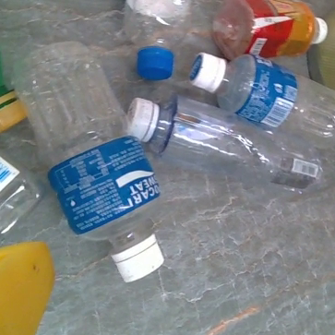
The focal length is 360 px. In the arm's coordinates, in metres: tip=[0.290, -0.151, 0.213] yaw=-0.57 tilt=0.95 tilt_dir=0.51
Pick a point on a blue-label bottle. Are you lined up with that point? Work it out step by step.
Blue-label bottle: pixel (102, 184)
Going straight down, the gripper lands at: (72, 258)
Error right in the picture ≈ 0.000 m
Error up in the picture ≈ 0.043 m
Picture right, in the arm's axes = (cos(yaw), sin(yaw)) = (cos(-0.57), sin(-0.57)) = (0.842, -0.540)
Picture up, in the arm's axes = (-sin(yaw), cos(yaw)) = (0.540, 0.842)
Move = error right · picture right + error up · picture up = 0.000 · (0.842, -0.540) + 0.043 · (0.540, 0.842) = (0.023, 0.036) m
Goal = tip + move = (0.290, -0.151) + (0.023, 0.036) = (0.313, -0.115) m
Distance to move = √(0.023² + 0.036²) = 0.043 m
Lined up (within 0.02 m)? 0.043 ≥ 0.02, so no
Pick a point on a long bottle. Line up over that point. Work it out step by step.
Long bottle: pixel (227, 144)
Going straight down, the gripper lands at: (72, 258)
Error right in the picture ≈ 0.095 m
Error up in the picture ≈ 0.085 m
Picture right, in the arm's axes = (cos(yaw), sin(yaw)) = (cos(-0.57), sin(-0.57)) = (0.842, -0.540)
Picture up, in the arm's axes = (-sin(yaw), cos(yaw)) = (0.540, 0.842)
Move = error right · picture right + error up · picture up = 0.095 · (0.842, -0.540) + 0.085 · (0.540, 0.842) = (0.126, 0.020) m
Goal = tip + move = (0.290, -0.151) + (0.126, 0.020) = (0.416, -0.131) m
Distance to move = √(0.126² + 0.020²) = 0.128 m
Lined up already (within 0.02 m)? 0.128 ≥ 0.02, so no
